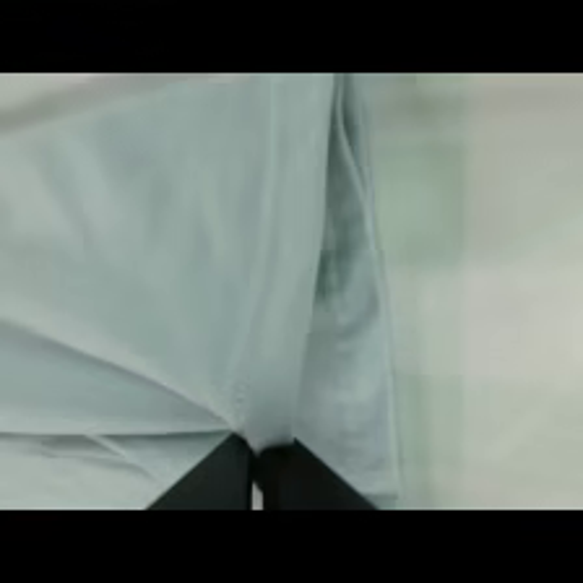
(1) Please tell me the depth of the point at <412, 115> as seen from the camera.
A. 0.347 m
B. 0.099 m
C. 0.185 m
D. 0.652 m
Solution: C. 0.185 m
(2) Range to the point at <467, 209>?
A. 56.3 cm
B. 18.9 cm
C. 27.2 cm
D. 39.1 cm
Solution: B. 18.9 cm
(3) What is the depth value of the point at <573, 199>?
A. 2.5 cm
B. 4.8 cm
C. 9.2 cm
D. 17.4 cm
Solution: D. 17.4 cm
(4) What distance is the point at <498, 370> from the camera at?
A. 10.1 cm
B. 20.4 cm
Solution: B. 20.4 cm
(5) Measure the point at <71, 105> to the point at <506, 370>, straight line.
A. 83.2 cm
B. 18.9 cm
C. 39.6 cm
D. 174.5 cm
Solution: B. 18.9 cm
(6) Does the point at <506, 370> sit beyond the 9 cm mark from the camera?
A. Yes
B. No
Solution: A. Yes
